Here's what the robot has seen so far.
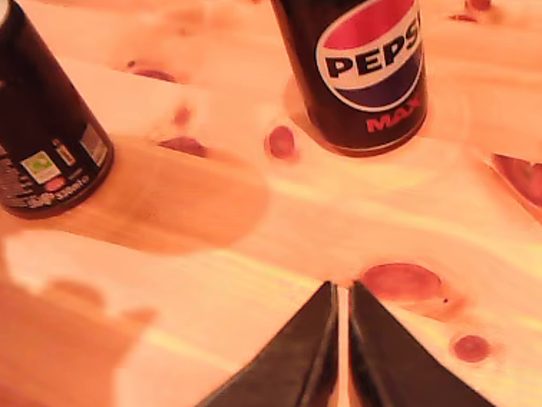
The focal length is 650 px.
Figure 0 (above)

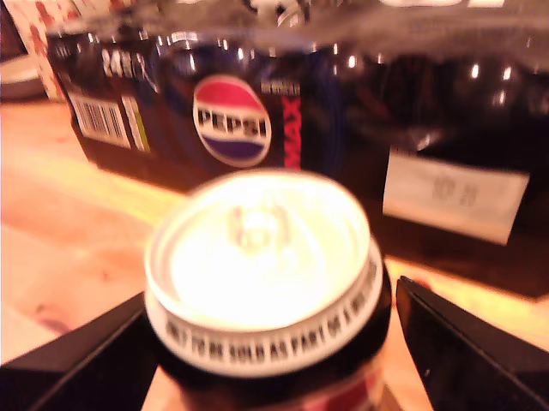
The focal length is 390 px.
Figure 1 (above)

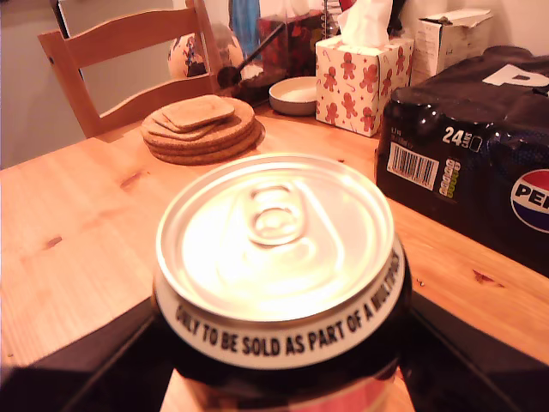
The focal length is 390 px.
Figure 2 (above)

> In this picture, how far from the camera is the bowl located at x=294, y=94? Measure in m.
0.717m
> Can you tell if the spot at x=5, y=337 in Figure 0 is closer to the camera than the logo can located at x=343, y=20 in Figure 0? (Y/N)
N
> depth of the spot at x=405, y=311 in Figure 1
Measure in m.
0.122m
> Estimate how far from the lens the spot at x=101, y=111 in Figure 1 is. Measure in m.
0.299m
